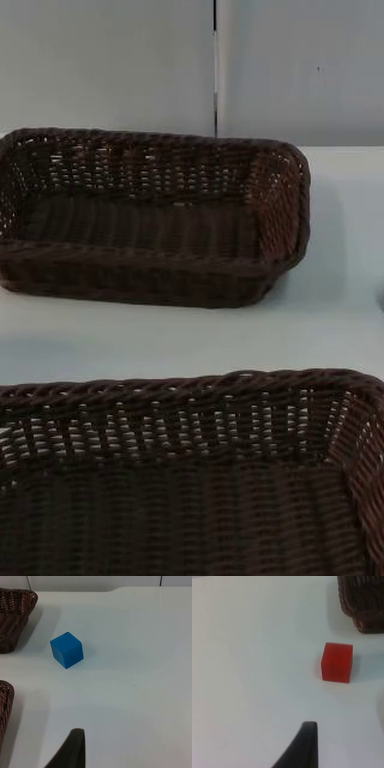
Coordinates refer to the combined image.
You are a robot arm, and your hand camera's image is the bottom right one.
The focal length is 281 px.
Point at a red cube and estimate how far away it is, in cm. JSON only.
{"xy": [336, 663], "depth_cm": 46.4}
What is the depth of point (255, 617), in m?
0.624
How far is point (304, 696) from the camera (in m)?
0.483
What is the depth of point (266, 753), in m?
0.424
